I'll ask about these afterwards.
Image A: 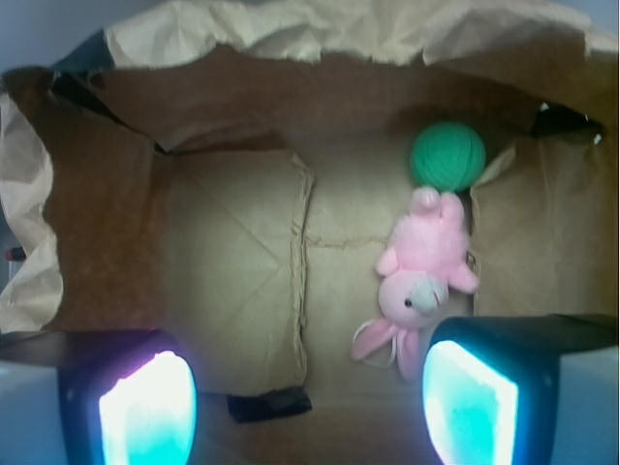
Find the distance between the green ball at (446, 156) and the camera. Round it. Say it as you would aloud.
Seventeen centimetres.
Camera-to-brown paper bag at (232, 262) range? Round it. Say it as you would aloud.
Twenty centimetres.
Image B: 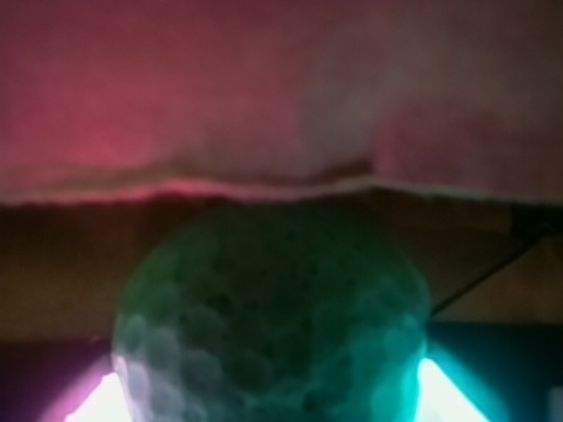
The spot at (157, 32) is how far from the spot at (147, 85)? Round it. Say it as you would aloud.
One centimetre.
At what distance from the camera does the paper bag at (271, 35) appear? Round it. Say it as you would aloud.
Nine centimetres.
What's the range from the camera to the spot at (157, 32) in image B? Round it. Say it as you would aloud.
Eight centimetres.
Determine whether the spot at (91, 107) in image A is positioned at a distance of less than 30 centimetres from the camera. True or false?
True.
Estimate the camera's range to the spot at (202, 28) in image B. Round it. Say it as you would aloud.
Eight centimetres.
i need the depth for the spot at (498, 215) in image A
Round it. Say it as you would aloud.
Nineteen centimetres.
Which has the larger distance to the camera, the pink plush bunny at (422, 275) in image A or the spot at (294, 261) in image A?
The spot at (294, 261) in image A.
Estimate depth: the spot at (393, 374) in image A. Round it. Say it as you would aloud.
Eighteen centimetres.
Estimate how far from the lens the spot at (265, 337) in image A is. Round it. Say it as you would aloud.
Nineteen centimetres.
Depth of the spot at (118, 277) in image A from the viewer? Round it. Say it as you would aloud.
Eighteen centimetres.
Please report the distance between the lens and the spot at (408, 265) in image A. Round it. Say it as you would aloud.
Seventeen centimetres.
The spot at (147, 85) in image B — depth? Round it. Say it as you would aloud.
Nine centimetres.
